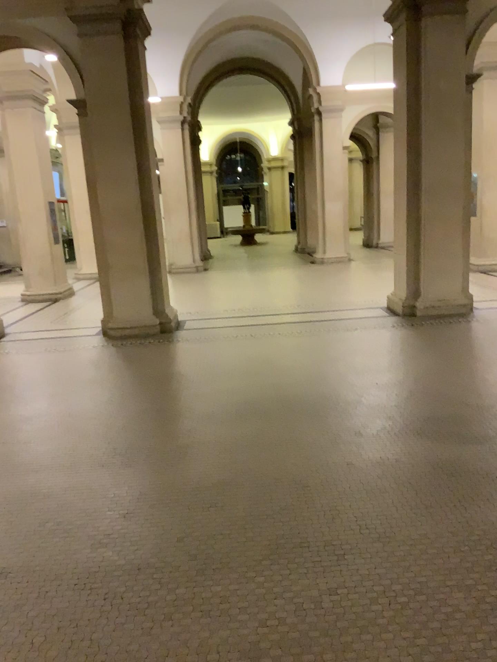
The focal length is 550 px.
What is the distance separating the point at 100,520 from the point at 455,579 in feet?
6.02

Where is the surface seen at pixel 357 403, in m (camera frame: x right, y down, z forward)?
(0.90, 0.66, 4.52)

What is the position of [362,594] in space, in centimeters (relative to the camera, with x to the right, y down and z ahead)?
(49, 115, 234)

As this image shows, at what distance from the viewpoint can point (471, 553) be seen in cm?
257

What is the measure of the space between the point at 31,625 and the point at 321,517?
1.46 meters

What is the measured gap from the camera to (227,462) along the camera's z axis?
3.63 metres

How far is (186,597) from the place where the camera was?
94.1 inches

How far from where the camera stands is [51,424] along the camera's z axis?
4.45 meters

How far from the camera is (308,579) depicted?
8.07ft

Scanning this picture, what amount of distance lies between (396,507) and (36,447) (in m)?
2.59

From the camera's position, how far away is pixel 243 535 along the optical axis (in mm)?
2816

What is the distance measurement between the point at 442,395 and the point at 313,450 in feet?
4.76

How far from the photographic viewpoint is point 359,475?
3.36 metres

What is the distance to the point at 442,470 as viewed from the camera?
3.34 metres

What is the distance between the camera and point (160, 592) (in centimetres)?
244

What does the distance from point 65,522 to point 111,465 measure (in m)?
0.67

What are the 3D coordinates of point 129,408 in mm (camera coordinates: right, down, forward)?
(-1004, 723, 4688)
